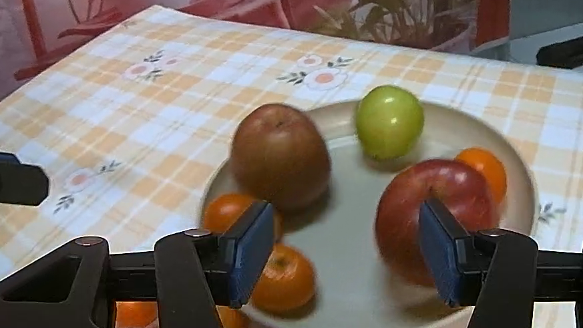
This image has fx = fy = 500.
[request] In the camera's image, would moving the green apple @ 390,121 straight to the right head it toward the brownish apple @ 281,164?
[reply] No.
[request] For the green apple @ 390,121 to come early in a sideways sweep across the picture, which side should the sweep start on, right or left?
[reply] Right.
